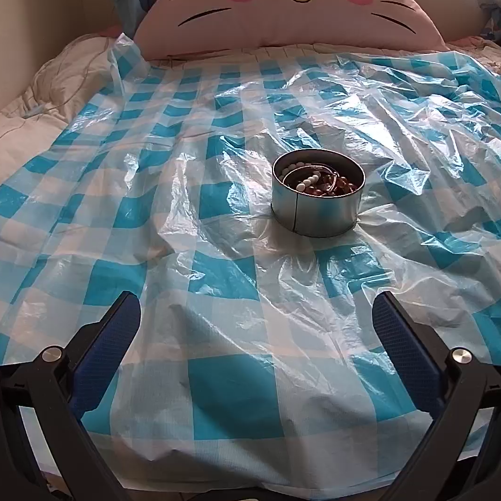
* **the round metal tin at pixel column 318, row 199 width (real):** 88 millimetres
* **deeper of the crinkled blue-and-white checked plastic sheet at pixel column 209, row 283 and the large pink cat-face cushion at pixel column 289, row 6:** The large pink cat-face cushion
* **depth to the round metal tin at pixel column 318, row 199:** 261 millimetres
